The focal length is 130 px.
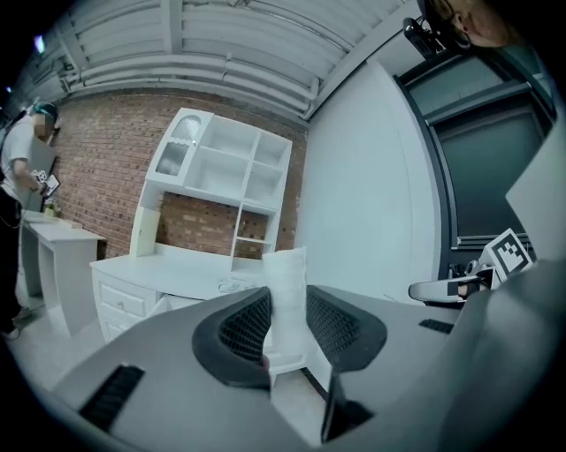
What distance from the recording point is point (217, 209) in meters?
1.076

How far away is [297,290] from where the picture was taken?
0.104 meters

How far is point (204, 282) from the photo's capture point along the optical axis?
585 mm

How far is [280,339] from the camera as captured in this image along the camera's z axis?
105mm

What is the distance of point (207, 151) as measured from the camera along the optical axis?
0.815 m

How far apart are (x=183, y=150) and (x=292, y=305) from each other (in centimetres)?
108.9

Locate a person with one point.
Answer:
[18, 159]

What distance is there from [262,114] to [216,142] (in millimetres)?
708

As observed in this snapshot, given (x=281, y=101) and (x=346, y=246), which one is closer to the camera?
(x=346, y=246)

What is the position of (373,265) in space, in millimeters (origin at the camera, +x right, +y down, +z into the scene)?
(427, 194, 553)

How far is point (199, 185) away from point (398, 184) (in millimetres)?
1309

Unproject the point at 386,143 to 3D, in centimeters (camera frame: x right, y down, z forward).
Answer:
(56.5, -45.0, 55.9)

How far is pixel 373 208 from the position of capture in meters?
0.614

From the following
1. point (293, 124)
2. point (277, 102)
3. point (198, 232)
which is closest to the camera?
point (198, 232)

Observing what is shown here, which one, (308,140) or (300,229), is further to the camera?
(308,140)

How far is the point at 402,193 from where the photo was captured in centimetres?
47.3

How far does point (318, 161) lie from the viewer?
1190 mm

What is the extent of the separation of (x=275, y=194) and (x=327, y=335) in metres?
1.083
